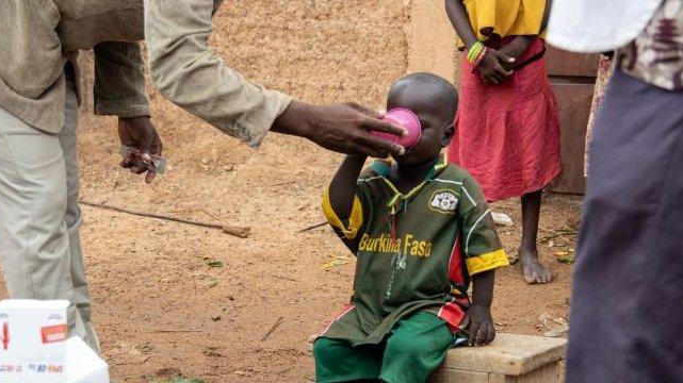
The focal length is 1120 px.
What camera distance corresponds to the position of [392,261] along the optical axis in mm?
3214

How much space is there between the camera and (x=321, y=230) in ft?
19.7

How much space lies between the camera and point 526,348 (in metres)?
3.13

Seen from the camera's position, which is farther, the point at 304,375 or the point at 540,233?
the point at 540,233

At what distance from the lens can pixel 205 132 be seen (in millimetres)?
6831

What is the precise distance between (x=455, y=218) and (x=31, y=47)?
49.6 inches

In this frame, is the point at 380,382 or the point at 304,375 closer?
the point at 380,382

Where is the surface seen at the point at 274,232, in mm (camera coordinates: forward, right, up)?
(5986, -360, -220)

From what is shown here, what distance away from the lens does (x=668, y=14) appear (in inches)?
64.7

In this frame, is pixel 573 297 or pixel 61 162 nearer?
pixel 573 297

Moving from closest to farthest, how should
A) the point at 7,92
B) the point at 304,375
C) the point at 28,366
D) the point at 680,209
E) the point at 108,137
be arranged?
1. the point at 680,209
2. the point at 28,366
3. the point at 7,92
4. the point at 304,375
5. the point at 108,137

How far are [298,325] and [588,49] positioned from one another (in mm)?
3207

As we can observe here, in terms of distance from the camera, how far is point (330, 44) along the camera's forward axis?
6.40 metres

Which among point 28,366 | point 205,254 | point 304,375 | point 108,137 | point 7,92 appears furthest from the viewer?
point 108,137

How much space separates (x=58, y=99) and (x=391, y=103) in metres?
0.94

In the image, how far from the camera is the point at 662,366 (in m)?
1.64

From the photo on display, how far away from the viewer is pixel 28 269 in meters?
2.96

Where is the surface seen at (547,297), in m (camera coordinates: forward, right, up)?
(5.04, 0.92, -0.47)

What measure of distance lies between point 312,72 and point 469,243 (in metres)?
3.44

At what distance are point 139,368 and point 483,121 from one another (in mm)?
2023

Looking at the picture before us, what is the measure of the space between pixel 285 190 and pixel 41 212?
11.3ft

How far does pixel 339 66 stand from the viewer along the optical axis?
6388 mm

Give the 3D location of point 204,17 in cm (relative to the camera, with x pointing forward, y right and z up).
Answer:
(270, -33, 42)
